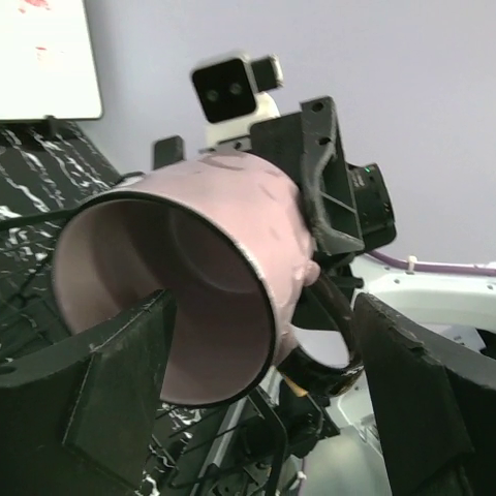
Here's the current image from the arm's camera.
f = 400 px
<question>Is the brown-pink cup at (x=234, y=283) on the gripper's right or left side? Reply in plain English.</question>
<answer>Measured against the claw, the brown-pink cup at (x=234, y=283) lies left.</answer>
<question>How far must I push the gripper forward so the fingertips line up with the brown-pink cup at (x=234, y=283)? I need it in centimetres. Reply in plain English.</question>
<answer>The approach-axis offset between the TCP and the brown-pink cup at (x=234, y=283) is 4.4 centimetres.</answer>
